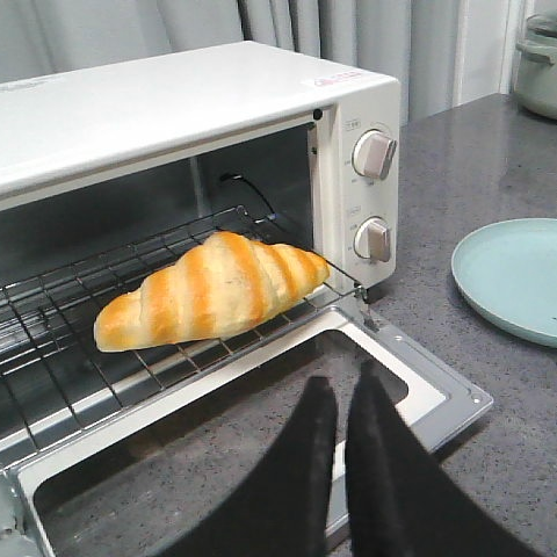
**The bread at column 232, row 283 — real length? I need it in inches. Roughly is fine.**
5

